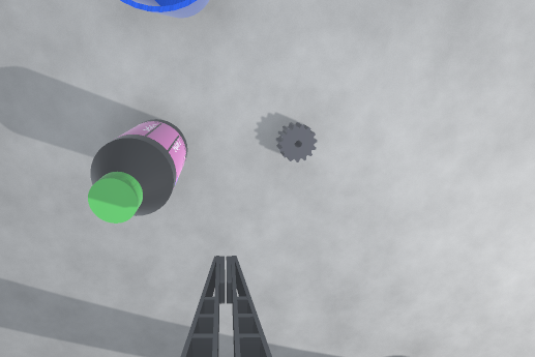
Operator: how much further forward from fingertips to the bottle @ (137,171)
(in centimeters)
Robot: Around 6.0 cm forward.
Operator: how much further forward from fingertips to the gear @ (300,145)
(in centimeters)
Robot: Around 15.9 cm forward.
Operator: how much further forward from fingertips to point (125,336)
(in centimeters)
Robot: Around 17.7 cm forward.
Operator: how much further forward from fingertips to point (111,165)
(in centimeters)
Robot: Around 6.1 cm forward.
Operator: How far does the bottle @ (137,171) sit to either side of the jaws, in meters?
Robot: About 0.058 m to the left.
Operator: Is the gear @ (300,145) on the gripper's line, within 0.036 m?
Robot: No.
